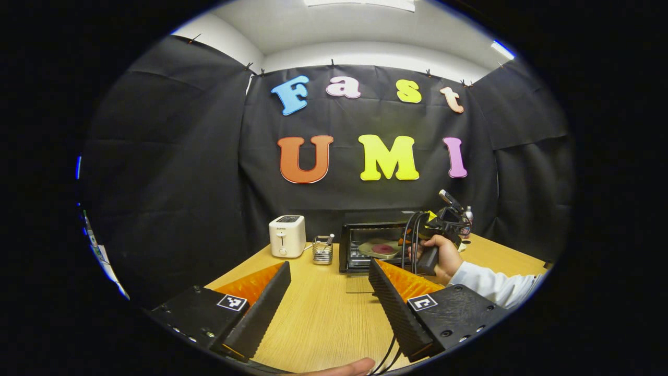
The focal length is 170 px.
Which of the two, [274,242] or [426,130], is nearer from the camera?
[274,242]

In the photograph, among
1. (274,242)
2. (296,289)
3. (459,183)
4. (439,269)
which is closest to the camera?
(439,269)

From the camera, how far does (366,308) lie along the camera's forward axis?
288mm

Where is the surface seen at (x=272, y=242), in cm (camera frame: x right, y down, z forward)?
(-22.1, 21.4, 57.4)

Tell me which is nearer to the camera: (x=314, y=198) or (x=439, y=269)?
(x=439, y=269)

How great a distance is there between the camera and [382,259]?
1.536 feet

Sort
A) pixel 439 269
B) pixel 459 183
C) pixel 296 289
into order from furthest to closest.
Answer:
1. pixel 459 183
2. pixel 296 289
3. pixel 439 269

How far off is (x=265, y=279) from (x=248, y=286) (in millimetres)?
18

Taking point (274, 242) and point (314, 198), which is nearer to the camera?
point (274, 242)

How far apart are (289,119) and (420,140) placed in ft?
2.586

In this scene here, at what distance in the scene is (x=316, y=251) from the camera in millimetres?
551

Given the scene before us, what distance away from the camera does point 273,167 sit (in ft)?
2.828

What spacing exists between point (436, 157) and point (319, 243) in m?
0.820

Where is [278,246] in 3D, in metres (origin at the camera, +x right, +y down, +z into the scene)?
(-0.198, 0.230, 0.571)

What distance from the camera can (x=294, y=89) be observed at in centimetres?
88.2

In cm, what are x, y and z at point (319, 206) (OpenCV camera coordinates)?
(-6.1, 8.6, 85.3)

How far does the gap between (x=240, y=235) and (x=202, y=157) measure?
506mm

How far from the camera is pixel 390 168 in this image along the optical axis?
0.848 metres

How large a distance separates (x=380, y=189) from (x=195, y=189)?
0.904 meters

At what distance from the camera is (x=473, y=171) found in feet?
2.527

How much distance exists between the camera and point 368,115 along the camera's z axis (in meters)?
0.874

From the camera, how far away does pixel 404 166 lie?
838 mm

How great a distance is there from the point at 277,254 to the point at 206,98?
3.014 feet
